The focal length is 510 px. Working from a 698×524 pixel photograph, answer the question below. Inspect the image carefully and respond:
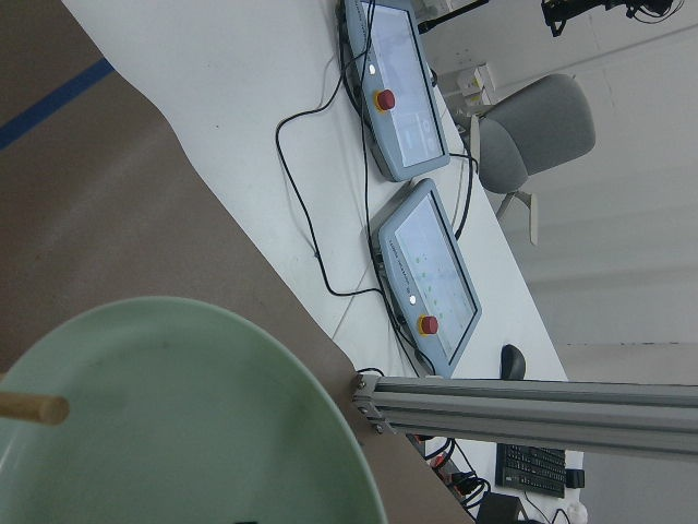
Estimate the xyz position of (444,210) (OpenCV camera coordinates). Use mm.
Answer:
(166, -94, 882)

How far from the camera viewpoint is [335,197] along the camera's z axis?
69.6cm

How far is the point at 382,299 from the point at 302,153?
0.247 meters

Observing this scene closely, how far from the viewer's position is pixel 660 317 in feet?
7.157

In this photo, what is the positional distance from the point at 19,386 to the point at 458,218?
0.877m

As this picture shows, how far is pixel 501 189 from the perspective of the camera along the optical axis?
1.728 metres

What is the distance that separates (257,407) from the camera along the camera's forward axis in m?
0.178

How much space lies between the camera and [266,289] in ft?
1.481

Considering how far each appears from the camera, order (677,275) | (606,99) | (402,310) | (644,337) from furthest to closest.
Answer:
(644,337) > (677,275) > (606,99) > (402,310)

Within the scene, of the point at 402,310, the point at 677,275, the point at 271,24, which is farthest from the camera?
the point at 677,275

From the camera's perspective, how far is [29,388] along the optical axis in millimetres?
188

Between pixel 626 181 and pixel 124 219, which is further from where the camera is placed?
pixel 626 181

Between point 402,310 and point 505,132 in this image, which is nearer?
point 402,310

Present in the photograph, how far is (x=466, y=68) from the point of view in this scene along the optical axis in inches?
82.64

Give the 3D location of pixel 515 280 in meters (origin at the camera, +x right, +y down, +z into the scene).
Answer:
(0.392, 0.037, 1.194)

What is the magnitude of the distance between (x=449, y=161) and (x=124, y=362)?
804 mm

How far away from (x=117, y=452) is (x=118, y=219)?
20.4 cm

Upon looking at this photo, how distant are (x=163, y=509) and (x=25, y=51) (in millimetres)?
292

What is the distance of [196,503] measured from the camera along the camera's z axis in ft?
0.572

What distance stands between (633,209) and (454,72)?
928 mm

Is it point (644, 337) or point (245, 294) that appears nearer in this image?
point (245, 294)

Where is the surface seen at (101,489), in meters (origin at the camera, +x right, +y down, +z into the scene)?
(-0.091, 0.083, 0.186)

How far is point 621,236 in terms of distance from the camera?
214.4 cm
